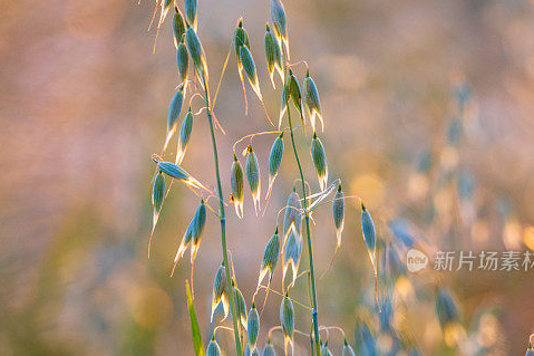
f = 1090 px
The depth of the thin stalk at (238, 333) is 32.6 cm.
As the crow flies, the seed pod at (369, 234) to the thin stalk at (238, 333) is 6.7 cm.
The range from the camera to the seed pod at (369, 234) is 36.8 cm.
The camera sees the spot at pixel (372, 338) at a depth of 41.4 cm.
